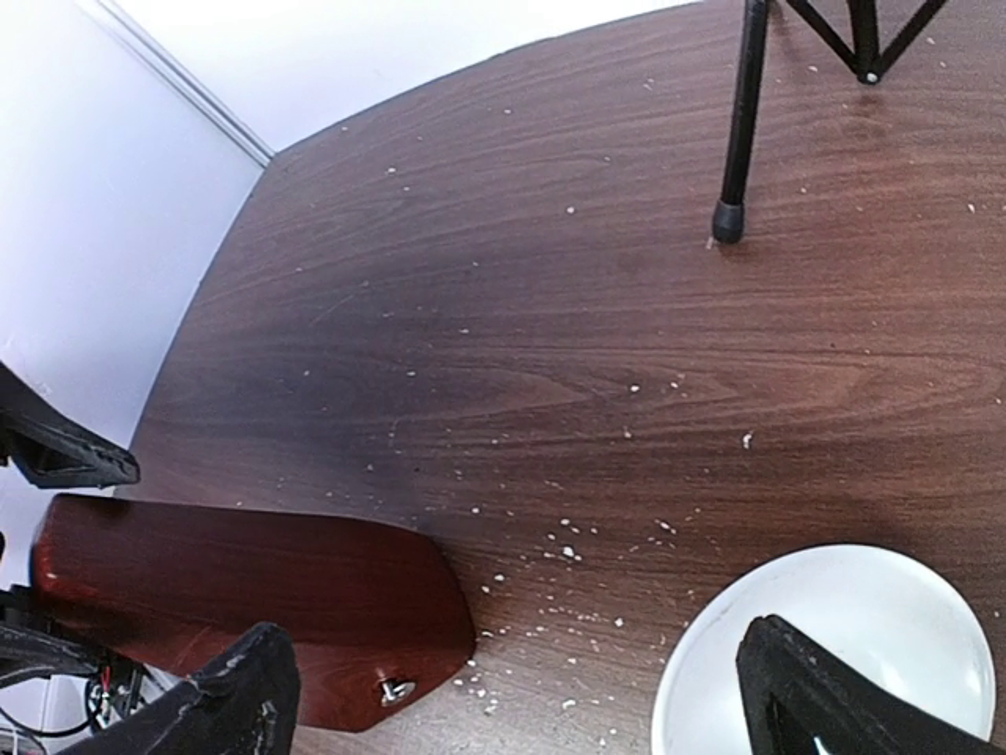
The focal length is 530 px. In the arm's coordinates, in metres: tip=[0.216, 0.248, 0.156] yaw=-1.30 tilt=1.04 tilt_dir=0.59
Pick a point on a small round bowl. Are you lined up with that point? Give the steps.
Small round bowl: pixel (865, 601)
Going straight down, the gripper lands at: (680, 654)
Error right in the image ≈ 0.078 m
Error up in the image ≈ 0.005 m
Image right, in the arm's axes = (cos(yaw), sin(yaw)) = (cos(-1.30), sin(-1.30)) = (0.267, -0.964)
Image up, in the arm's axes = (-sin(yaw), cos(yaw)) = (0.964, 0.267)
Move = error right × image right + error up × image up = 0.078 × (0.267, -0.964) + 0.005 × (0.964, 0.267) = (0.026, -0.074) m
New position = tip + move = (0.216, 0.248) + (0.026, -0.074) = (0.242, 0.174) m
Distance to move = √(0.026² + (-0.074)²) = 0.078 m
Lined up (within 0.02 m)? 0.078 ≥ 0.02, so no
